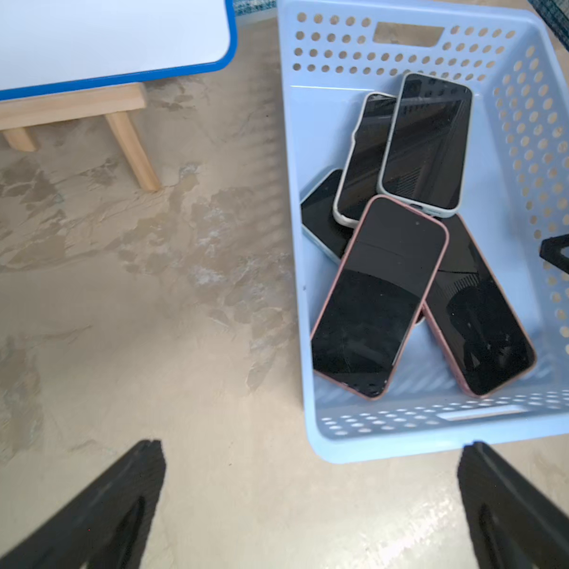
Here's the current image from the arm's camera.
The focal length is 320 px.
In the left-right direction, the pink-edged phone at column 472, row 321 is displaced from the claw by 13.6 cm to the right.
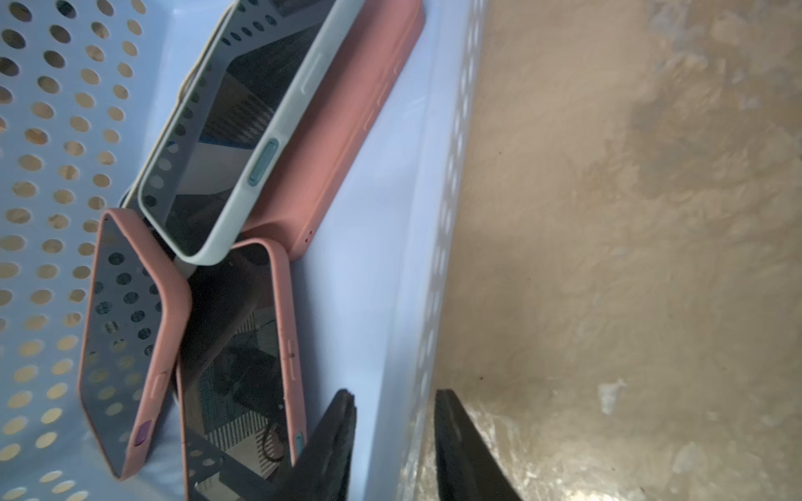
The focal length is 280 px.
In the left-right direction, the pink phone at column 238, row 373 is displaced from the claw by 8.3 cm to the left.
